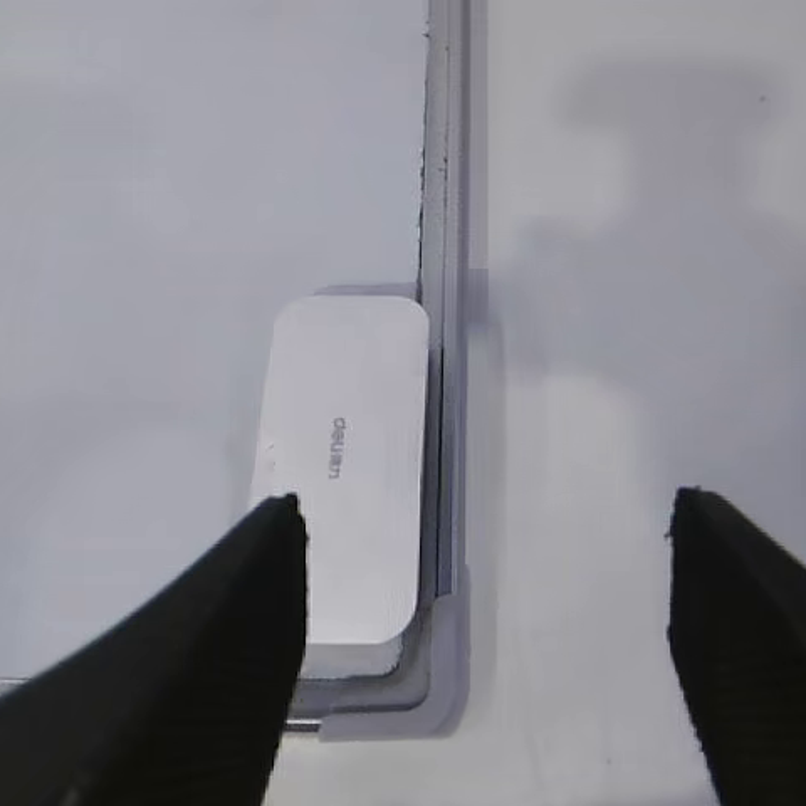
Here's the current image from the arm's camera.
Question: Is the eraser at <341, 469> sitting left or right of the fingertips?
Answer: Left.

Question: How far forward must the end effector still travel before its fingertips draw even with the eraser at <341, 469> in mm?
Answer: 160 mm.

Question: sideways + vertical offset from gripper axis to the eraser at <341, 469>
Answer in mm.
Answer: Left 49 mm; down 83 mm.

